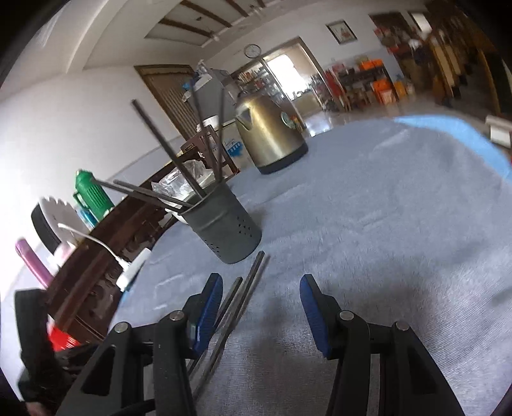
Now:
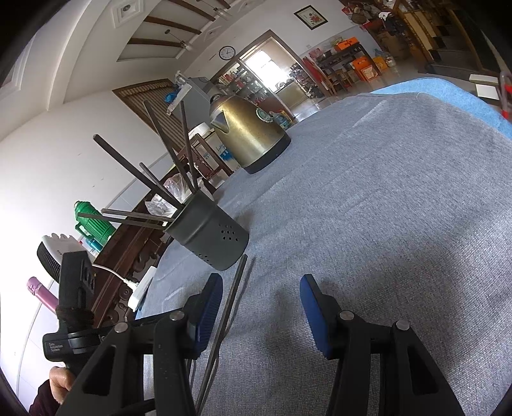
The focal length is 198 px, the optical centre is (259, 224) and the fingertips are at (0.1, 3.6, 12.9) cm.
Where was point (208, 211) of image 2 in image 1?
[228, 203]
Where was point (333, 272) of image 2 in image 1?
[350, 279]
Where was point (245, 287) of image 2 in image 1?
[257, 283]
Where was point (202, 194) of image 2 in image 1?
[225, 186]
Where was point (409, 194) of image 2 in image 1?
[422, 220]
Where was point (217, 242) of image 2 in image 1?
[232, 234]
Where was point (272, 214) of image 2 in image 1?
[287, 217]
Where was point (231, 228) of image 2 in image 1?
[248, 223]
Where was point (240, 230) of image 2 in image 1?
[254, 227]
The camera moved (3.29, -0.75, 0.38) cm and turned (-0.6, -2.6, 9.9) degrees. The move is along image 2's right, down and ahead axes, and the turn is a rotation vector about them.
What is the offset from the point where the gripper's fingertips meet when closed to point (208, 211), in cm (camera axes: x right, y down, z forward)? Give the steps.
In image 1: (228, 203)
Lens distortion: small
Corrected for the turn = (228, 203) rotated by (0.6, 2.6, -9.9) degrees = (234, 206)
Parallax in x = 234 − 208 = 26 px
Pixels from centre = 234 − 259 = -25 px
Depth = (focal length × move right − pixels from centre × move ahead) ÷ parallax = (198 × 3.29 − (-25) × 0.38) ÷ 26 = (651.42 − (-9.5)) ÷ 26 = 660.92 ÷ 26 = 25.4 cm
Right of the camera ≈ -6.7 cm
Down from the camera ≈ -1.8 cm
From the fingertips = (right, down, depth) − fingertips = (-6.7, -1.8, 25.4) − (0.1, 3.6, 12.9) = (-6.8, -5.4, 12.5) cm
Between the fingers? no
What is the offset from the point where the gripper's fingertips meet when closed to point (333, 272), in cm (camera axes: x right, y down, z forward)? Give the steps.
In image 1: (350, 279)
Lens distortion: too large to triangulate
Depth ≈ 14.5 cm
Right of the camera ≈ 5.9 cm
Down from the camera ≈ 3.8 cm
From the fingertips = (right, down, depth) − fingertips = (5.9, 3.8, 14.5) − (0.1, 3.6, 12.9) = (5.8, 0.2, 1.6) cm
Between the fingers? no
